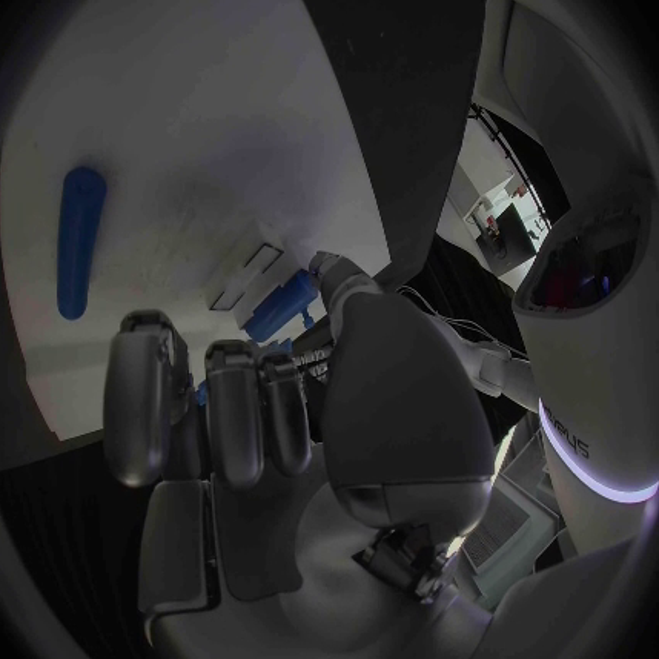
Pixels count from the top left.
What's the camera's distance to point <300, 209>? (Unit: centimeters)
Close to 11.5 cm.
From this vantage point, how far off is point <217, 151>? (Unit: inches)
Depth: 2.3 in.
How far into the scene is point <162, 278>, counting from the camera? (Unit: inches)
I'd estimate 3.4 in.
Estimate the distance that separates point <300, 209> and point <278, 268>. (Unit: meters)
Around 0.033 m.
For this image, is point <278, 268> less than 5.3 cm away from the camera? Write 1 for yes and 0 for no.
0
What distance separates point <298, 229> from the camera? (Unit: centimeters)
Point <298, 229> sits about 13.0 cm away.
